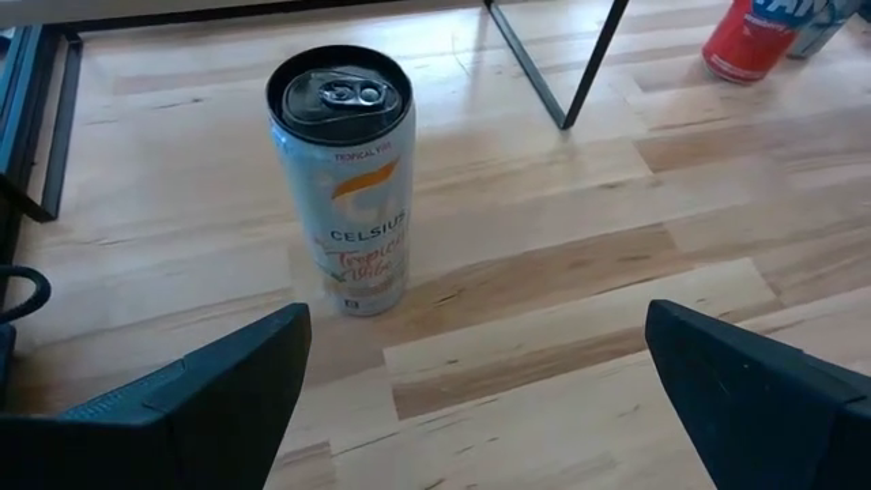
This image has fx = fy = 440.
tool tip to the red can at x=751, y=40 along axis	34cm
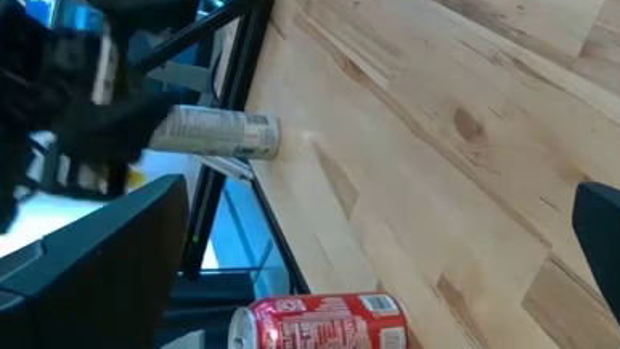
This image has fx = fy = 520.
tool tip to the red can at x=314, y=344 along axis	17cm
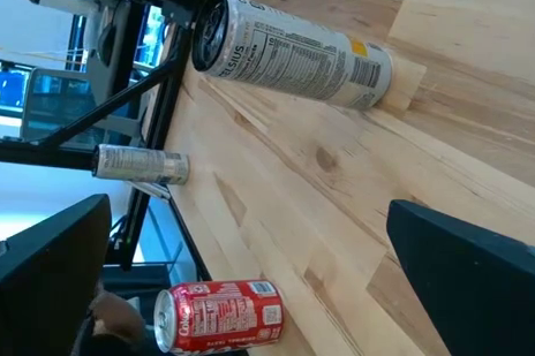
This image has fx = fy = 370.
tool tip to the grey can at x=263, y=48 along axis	16cm
